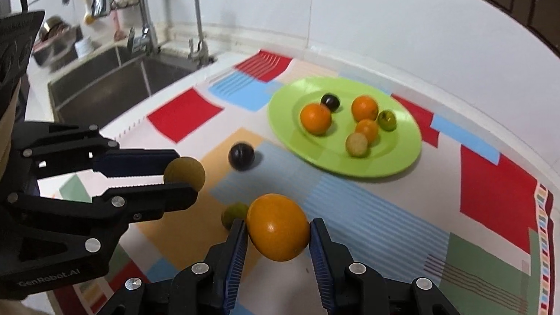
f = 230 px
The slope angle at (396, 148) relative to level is 18 degrees.
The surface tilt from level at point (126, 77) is 82 degrees.
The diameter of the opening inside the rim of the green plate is 195 millimetres.
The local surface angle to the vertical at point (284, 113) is 74 degrees.
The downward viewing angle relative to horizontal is 46 degrees.
